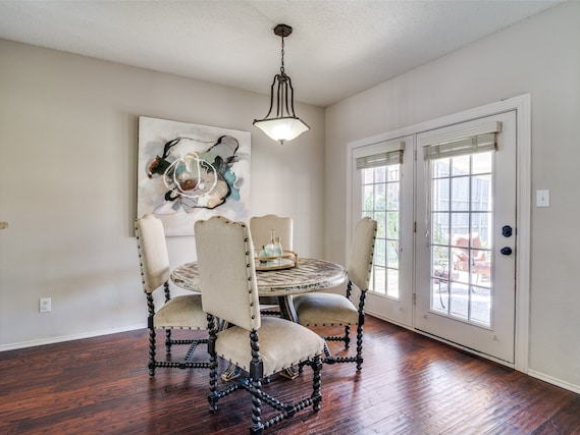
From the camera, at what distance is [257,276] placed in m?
2.05

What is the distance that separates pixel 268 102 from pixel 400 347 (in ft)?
9.80

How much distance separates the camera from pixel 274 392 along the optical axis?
2.12 metres

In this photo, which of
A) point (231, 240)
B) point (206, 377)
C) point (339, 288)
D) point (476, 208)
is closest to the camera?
point (231, 240)

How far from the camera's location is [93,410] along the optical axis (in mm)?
1892

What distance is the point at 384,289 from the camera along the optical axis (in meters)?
3.59

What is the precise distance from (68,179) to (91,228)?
47 cm

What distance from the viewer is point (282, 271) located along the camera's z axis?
2251 mm

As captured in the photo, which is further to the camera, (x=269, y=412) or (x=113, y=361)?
(x=113, y=361)

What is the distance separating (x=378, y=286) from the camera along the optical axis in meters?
3.67

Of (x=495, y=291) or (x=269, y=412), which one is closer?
(x=269, y=412)

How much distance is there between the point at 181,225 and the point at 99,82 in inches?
60.4

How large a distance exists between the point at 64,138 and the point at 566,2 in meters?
3.95

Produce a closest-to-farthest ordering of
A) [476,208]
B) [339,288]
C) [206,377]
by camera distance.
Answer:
[206,377]
[476,208]
[339,288]

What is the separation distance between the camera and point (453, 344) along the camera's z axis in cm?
290

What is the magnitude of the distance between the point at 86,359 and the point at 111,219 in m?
1.21

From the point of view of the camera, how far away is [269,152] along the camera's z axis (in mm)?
3990

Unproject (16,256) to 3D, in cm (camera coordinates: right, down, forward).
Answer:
(-229, 32, 272)

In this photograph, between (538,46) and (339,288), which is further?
(339,288)

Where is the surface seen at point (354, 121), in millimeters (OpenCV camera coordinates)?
(769, -1151, 3970)

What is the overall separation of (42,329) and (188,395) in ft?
5.52

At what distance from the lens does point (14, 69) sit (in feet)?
8.84

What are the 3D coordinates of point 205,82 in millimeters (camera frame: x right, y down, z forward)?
(-917, -1468, 3544)
